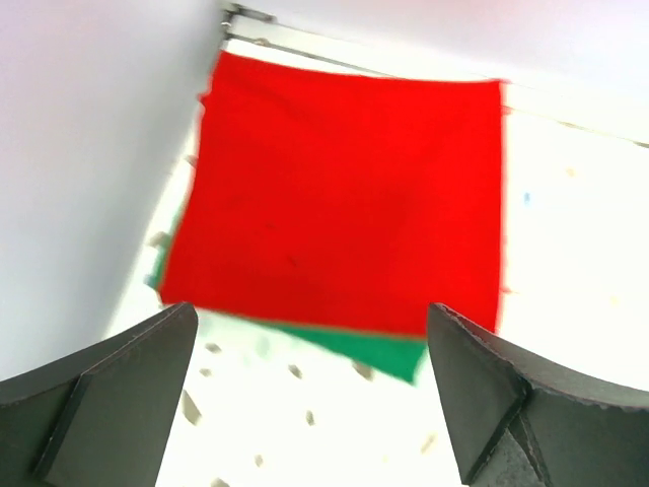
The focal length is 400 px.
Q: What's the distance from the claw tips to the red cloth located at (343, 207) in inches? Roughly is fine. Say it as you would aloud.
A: seven inches
